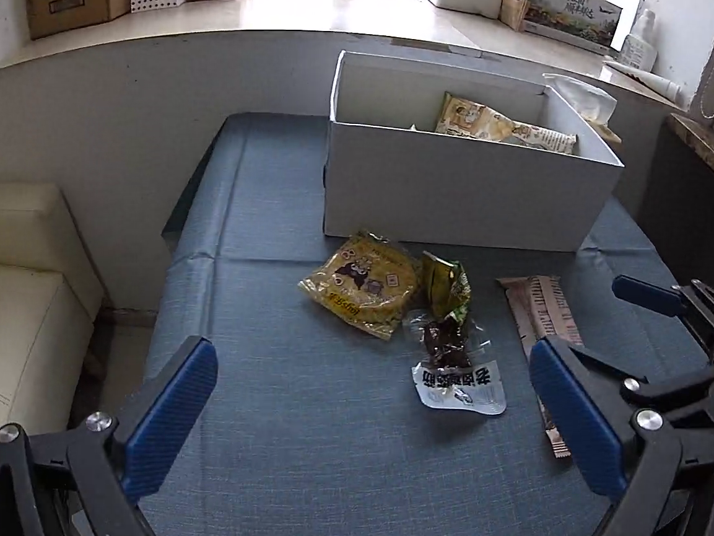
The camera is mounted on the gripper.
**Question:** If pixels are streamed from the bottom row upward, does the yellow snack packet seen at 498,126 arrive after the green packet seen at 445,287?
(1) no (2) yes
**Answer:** 2

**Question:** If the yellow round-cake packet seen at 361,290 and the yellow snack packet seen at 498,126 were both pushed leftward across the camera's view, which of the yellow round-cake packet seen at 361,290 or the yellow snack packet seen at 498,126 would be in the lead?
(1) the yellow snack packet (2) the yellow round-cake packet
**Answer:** 2

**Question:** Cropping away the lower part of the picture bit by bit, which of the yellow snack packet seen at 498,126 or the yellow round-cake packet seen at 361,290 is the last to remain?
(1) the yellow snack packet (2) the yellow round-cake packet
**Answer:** 1

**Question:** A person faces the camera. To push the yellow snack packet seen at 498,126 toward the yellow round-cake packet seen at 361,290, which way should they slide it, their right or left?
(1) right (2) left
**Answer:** 1

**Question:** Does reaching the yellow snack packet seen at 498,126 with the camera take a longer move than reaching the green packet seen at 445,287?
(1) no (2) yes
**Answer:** 2

